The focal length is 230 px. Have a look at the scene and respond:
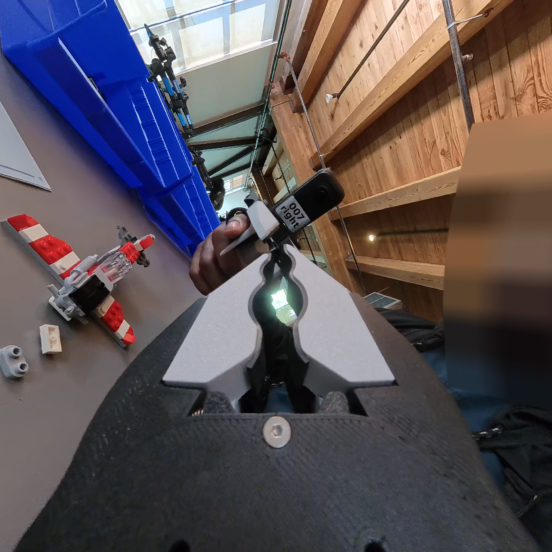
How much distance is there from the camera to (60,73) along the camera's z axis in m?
0.222

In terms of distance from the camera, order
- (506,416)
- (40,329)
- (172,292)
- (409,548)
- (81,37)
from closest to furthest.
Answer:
(409,548), (40,329), (506,416), (172,292), (81,37)

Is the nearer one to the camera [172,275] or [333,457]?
[333,457]

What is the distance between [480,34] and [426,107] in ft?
2.187

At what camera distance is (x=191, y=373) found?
66 millimetres

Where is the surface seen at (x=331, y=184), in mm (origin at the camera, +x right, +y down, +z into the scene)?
(64, -106, 268)

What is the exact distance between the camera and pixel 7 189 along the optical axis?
151 mm

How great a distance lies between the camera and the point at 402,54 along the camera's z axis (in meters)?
2.591

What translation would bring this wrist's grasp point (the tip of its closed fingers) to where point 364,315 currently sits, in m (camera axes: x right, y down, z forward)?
(0.032, 0.031, -0.066)

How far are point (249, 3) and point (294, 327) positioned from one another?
461.6 centimetres

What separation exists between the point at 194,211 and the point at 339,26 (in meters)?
4.077

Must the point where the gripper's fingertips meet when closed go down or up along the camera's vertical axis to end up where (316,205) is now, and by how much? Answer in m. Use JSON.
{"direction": "up", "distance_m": 0.070}

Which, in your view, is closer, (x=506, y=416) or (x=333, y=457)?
(x=333, y=457)

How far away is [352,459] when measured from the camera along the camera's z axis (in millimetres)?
46

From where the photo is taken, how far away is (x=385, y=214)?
4.004 meters

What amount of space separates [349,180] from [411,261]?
1.943 m

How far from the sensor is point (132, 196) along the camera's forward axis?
1.237 feet

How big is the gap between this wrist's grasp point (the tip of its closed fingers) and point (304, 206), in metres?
0.156

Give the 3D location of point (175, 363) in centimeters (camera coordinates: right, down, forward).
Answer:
(-3.0, 2.6, 6.9)

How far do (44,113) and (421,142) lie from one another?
140.72 inches

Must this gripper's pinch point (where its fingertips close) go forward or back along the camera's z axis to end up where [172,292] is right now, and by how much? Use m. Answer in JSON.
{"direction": "forward", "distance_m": 0.210}

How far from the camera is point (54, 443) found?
0.373ft

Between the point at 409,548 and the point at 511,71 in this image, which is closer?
the point at 409,548

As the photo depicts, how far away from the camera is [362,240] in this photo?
4.970m

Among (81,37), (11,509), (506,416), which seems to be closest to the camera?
(11,509)

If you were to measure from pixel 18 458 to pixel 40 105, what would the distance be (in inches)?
12.03

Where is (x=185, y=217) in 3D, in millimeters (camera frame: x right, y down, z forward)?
(-183, -119, 470)
